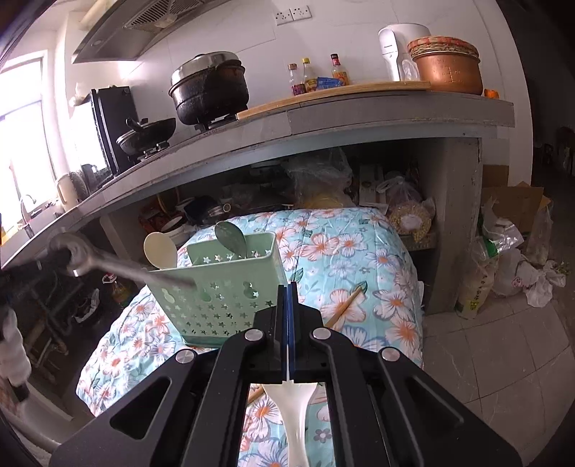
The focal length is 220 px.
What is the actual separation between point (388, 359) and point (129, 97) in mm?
1665

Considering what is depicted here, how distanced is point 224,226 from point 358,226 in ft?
0.958

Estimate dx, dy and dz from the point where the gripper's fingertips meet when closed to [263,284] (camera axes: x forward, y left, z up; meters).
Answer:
(0.099, 0.024, -0.013)

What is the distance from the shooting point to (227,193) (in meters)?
1.037

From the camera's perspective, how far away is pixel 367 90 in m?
0.355

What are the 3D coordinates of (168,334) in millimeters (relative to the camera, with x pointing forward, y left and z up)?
(322, 204, -170)

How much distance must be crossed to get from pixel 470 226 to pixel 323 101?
551 mm

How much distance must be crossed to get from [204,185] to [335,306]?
1166 millimetres

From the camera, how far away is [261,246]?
267mm

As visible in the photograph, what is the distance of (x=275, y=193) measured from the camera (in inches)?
38.44

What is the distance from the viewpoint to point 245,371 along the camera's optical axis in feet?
0.213

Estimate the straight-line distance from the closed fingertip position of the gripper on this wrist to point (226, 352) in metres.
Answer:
0.064

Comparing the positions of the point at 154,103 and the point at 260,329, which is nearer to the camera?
the point at 260,329

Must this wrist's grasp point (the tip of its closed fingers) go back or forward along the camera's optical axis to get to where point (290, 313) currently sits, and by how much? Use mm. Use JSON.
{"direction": "back", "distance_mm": 35}

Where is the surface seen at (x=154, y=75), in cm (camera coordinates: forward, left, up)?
(89.4, 79.5, 98.4)

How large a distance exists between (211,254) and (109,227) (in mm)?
960

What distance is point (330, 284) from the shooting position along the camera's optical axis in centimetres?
33.0

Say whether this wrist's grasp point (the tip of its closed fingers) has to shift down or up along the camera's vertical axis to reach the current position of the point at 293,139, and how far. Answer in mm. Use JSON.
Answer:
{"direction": "up", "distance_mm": 254}

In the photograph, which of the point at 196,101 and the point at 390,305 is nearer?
the point at 390,305

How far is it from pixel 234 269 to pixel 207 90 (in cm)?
62.5

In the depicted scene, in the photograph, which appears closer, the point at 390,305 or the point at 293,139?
the point at 390,305

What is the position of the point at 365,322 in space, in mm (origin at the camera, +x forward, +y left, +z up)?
(256, -104, -110)

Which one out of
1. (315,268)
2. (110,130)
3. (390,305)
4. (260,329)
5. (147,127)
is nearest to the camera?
(260,329)

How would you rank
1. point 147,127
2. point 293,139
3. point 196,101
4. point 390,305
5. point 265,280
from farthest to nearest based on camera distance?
point 147,127
point 196,101
point 293,139
point 390,305
point 265,280

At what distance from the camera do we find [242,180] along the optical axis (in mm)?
1026

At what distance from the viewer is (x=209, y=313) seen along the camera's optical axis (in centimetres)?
25.9

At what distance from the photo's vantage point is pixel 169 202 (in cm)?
119.7
